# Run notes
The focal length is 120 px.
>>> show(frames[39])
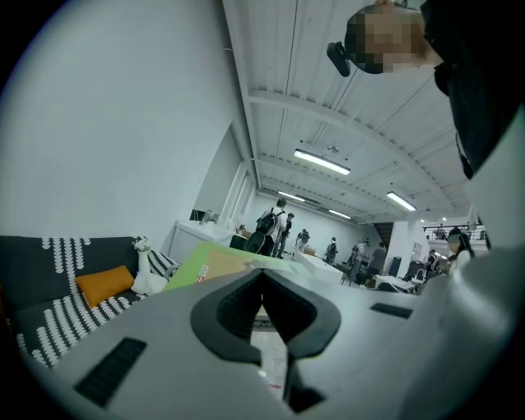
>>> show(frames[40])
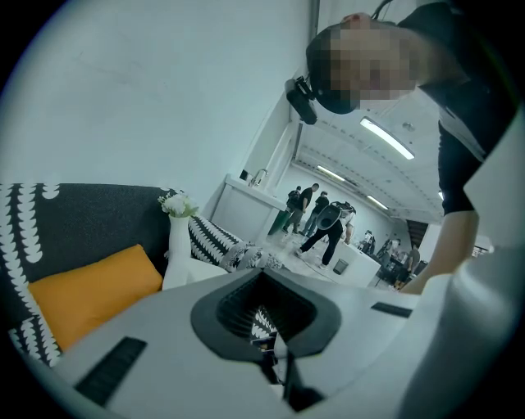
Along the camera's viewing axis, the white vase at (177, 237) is 1.3 ft out.
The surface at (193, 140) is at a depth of 1.6 ft.
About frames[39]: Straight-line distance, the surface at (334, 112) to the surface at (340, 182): 7.0 ft.
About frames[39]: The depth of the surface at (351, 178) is 8.8 ft.
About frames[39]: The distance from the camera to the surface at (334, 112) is 4.2 ft.
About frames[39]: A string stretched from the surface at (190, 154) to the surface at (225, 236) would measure 3.6 ft.
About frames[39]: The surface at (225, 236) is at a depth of 5.3 ft.
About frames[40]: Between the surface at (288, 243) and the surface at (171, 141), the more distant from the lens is the surface at (288, 243).
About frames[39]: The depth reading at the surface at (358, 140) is 5.2 ft.
